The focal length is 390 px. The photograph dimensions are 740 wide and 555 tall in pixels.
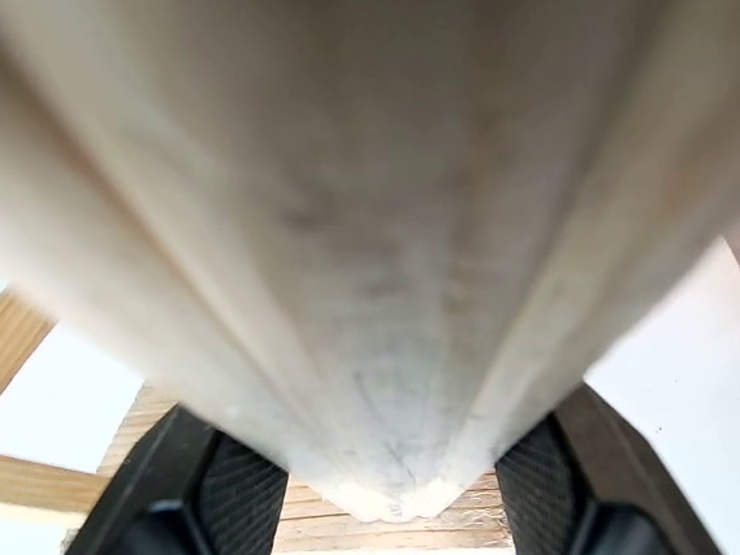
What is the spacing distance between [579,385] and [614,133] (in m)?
0.04

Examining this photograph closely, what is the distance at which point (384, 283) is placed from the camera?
0.04m

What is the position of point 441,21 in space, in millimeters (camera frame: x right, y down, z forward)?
(6, -20, 33)

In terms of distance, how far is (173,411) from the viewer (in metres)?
0.06

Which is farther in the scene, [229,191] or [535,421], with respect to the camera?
[535,421]

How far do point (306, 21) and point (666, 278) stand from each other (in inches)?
1.95

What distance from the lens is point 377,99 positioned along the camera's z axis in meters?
0.04

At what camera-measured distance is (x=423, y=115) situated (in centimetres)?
3.6

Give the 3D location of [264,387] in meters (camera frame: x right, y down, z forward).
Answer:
(-0.015, 0.016, 0.056)

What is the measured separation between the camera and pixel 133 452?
5.8cm

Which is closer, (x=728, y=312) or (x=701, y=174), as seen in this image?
(x=701, y=174)

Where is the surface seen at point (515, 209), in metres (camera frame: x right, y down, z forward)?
(0.015, -0.007, 0.040)

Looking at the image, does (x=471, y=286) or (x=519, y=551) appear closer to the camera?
(x=471, y=286)

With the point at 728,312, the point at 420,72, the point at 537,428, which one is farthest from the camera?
the point at 728,312

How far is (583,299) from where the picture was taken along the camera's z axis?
4.7 cm

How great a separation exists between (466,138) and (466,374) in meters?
0.03

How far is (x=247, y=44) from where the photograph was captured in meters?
0.03

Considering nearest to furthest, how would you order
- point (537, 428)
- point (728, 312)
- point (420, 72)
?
point (420, 72), point (537, 428), point (728, 312)

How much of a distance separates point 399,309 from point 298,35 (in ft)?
0.10

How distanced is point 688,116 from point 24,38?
0.198 ft

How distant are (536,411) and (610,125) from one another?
43mm

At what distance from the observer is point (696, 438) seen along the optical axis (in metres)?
0.19

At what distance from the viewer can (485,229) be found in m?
0.04
